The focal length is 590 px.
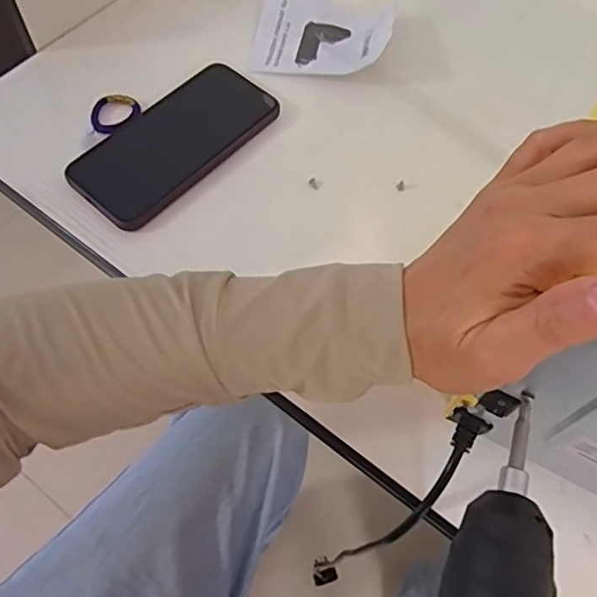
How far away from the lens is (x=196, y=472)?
57.1cm

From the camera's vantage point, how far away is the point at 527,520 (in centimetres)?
23.9

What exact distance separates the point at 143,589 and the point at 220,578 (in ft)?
0.239

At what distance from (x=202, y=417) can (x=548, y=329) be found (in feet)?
1.505

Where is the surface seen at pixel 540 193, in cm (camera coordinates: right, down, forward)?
(9.5, -4.2, 23.0)

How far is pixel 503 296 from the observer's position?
0.220m

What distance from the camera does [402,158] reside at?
0.451 metres

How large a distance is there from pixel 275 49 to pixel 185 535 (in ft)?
1.449

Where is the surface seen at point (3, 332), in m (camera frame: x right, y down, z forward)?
(-0.134, 0.015, 0.270)

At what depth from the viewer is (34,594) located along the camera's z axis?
50.4 centimetres

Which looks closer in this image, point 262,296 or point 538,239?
point 538,239

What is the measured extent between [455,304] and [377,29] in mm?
359

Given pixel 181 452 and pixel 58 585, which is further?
pixel 181 452

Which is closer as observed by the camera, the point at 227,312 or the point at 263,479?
the point at 227,312

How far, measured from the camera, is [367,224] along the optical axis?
16.93 inches

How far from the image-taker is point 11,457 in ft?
0.949

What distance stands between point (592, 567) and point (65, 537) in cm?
43.6

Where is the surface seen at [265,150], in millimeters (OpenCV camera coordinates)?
(-26, -116, 454)

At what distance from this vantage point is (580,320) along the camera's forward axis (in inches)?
7.67

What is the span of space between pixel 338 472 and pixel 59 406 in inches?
32.85

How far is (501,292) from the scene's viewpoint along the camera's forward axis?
22.0 cm

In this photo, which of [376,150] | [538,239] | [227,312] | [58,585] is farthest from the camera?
[58,585]

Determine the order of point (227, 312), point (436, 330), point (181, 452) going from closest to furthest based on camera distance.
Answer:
point (436, 330) < point (227, 312) < point (181, 452)
